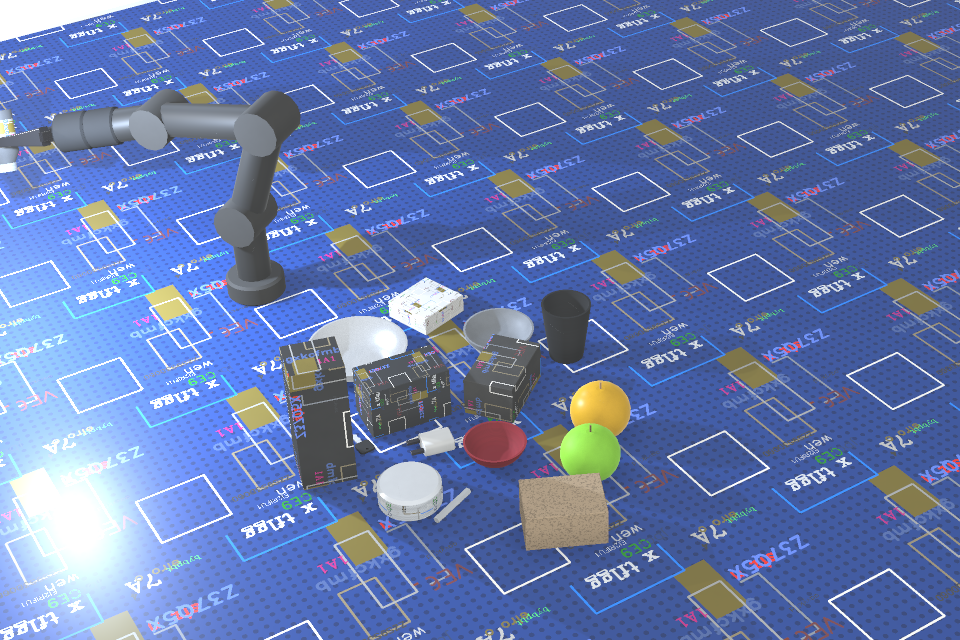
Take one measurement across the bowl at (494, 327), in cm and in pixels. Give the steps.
Real size ≈ 10.0 cm
Endpoints: (465, 334), (530, 319)
Size in the image = √((530 - 465)² + (334 - 319)²) = 67 px
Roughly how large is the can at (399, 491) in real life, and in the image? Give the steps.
Real size ≈ 8.4 cm
Endpoints: (377, 491), (442, 491)
Size in the image = 442 - 377 = 65 px
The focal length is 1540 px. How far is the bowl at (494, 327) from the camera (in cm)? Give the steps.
Depth = focal length × real size / size in the image = 1540 × 10.0 / 67 = 229.9 cm
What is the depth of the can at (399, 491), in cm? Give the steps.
Depth = focal length × real size / size in the image = 1540 × 8.4 / 65 = 199.0 cm
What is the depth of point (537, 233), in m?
2.536
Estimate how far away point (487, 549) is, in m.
1.939
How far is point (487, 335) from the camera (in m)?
2.303
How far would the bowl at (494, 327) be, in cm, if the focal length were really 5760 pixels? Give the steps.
Depth = focal length × real size / size in the image = 5760 × 10.0 / 67 = 859.7 cm
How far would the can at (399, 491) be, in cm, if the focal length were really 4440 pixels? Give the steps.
Depth = focal length × real size / size in the image = 4440 × 8.4 / 65 = 573.8 cm
